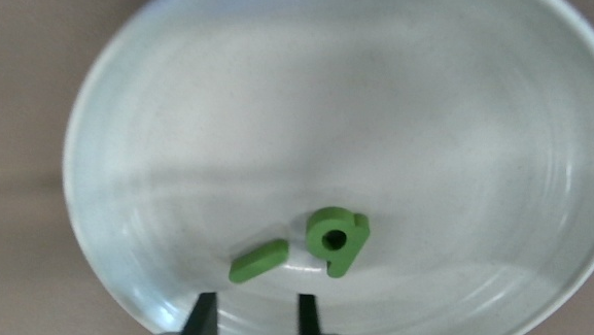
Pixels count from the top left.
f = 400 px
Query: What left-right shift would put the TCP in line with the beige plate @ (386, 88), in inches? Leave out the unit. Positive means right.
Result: 1.8
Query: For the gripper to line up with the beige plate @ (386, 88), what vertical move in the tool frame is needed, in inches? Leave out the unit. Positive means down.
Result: -3.6
